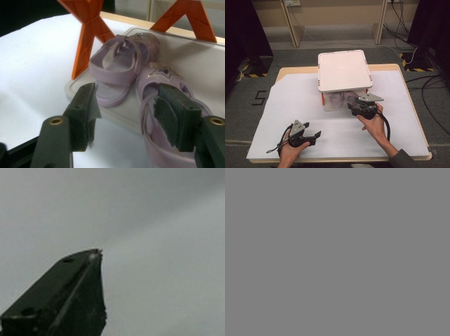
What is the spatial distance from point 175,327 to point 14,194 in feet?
0.373

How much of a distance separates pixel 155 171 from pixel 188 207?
35 mm

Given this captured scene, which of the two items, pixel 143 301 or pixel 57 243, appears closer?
pixel 143 301

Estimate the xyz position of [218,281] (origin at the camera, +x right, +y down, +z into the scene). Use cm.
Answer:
(4.8, 1.4, 14.6)

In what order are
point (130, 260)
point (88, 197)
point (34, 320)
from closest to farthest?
point (34, 320), point (130, 260), point (88, 197)

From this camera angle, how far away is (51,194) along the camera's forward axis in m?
0.191

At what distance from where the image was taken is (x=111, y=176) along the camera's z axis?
19.8 cm

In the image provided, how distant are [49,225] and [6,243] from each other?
0.021m

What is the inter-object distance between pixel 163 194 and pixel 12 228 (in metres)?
0.078

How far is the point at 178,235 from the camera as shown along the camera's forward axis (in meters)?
0.165

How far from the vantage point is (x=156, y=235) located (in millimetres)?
166

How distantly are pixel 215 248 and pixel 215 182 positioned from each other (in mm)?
51

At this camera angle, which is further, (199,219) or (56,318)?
(199,219)

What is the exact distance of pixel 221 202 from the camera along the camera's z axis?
17.8 cm

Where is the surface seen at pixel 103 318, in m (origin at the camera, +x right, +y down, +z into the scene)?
(-0.002, 0.019, 0.099)

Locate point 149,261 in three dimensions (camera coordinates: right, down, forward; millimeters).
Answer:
(17, 5, 157)

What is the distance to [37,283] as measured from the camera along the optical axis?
82 mm

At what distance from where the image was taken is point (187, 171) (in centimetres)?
19.6

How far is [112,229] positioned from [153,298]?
0.045 metres

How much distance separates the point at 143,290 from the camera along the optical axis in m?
0.147

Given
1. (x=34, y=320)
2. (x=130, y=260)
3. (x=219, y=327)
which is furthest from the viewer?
(x=130, y=260)

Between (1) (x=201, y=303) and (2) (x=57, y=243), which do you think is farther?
(2) (x=57, y=243)

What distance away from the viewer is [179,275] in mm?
150
